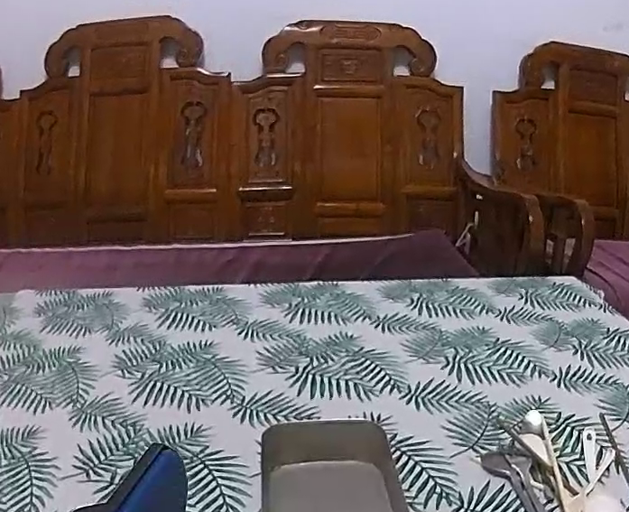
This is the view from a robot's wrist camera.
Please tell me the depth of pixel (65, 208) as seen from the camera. Roughly 1.60 metres.
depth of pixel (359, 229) 1.64 metres.
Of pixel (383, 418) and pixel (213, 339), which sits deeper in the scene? The more distant is pixel (213, 339).
